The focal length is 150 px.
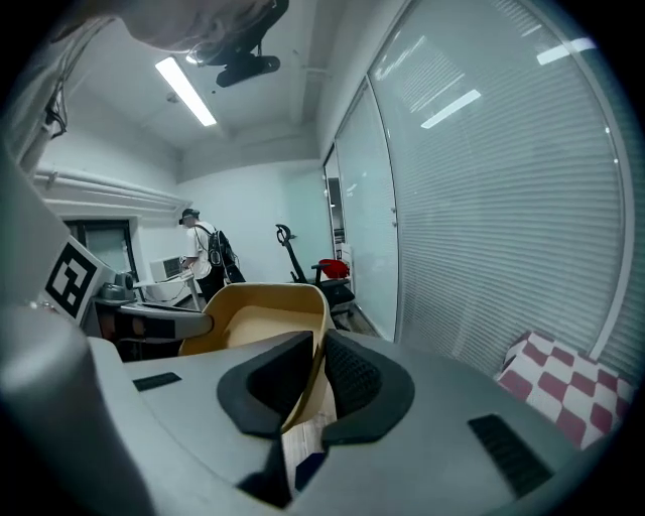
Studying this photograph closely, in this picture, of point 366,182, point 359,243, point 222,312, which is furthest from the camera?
point 359,243

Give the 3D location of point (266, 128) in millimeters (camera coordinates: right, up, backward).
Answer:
(-1093, 2577, -2494)

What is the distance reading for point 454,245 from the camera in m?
0.55

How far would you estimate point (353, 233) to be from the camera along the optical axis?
1.74m

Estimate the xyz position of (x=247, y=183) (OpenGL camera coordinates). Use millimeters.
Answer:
(-1394, 1355, -2613)

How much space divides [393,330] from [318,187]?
264.8 cm

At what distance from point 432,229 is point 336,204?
2.34 meters

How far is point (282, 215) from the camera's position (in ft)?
9.19

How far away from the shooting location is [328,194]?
282.3cm

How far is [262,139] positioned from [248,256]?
2.37 m

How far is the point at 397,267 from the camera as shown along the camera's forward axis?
0.99 meters

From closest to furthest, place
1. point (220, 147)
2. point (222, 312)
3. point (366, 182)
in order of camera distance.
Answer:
point (222, 312), point (366, 182), point (220, 147)

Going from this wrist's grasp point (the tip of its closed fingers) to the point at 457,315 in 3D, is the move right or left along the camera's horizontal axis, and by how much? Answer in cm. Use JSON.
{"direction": "right", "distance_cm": 64.6}

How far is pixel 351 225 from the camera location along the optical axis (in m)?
1.78

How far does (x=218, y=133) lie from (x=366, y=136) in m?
2.80

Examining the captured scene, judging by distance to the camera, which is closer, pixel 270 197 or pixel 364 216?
pixel 364 216

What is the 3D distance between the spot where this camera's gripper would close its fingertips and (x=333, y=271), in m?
1.81

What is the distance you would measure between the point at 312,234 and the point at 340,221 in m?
0.58

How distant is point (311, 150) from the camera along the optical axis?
2705mm

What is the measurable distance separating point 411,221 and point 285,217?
7.859ft

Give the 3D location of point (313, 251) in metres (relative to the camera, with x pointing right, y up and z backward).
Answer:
(-0.122, 0.060, -2.984)

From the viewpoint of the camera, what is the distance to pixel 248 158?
254.0cm

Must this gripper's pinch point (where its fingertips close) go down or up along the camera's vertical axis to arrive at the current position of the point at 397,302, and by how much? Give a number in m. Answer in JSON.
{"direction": "down", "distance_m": 0.305}

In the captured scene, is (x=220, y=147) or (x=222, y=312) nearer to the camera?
(x=222, y=312)

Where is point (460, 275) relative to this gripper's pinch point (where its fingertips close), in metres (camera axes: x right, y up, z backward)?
(0.620, -0.040, -0.420)

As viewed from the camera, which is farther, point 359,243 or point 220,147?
point 220,147

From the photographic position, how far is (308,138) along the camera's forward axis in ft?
8.73
